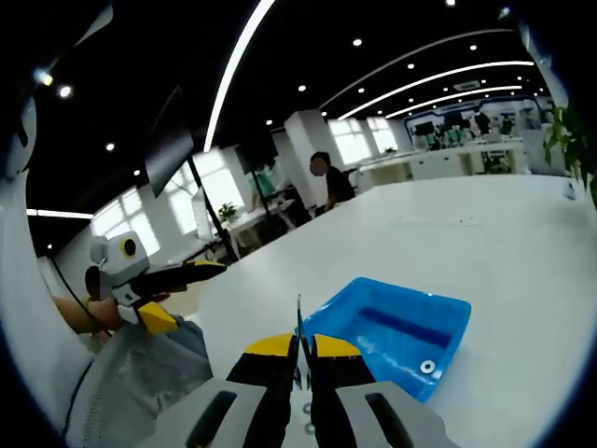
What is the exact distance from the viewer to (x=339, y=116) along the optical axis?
4.653m

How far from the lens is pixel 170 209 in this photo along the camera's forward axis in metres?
3.476

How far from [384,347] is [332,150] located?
4.288 meters

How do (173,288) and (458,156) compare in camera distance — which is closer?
(173,288)

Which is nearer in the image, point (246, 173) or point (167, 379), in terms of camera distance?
point (167, 379)

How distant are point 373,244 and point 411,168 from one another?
7.936 ft

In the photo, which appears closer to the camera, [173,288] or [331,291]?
[173,288]

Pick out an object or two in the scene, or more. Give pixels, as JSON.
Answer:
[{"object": "thin tweezers", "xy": [299, 322]}]

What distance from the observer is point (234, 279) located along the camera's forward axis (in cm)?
59.8

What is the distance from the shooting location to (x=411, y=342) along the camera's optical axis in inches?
7.08

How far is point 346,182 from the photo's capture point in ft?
6.734

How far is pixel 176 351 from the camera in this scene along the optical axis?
235 mm

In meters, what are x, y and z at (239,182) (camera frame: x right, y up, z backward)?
(-1.406, 1.292, -4.189)

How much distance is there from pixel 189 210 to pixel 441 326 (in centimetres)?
439.9

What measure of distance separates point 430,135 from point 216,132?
198.85 inches

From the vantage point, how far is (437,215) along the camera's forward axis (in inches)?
17.95

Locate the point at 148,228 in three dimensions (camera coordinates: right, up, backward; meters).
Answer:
(-3.222, 0.239, -3.255)

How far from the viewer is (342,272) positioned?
1.329 ft
